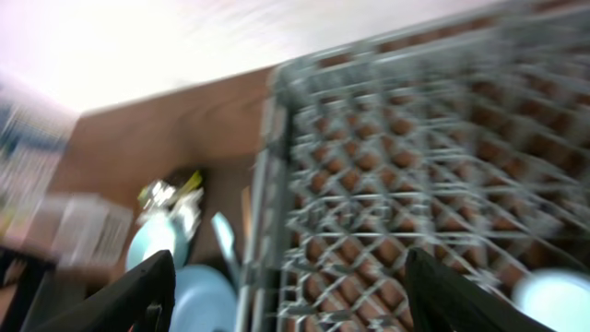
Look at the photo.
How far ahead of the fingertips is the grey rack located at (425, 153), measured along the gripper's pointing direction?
31.8 cm more.

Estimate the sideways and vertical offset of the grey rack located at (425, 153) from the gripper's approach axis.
The gripper should go 18.5 cm to the right and 8.9 cm down.

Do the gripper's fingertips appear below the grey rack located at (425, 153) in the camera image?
Yes.

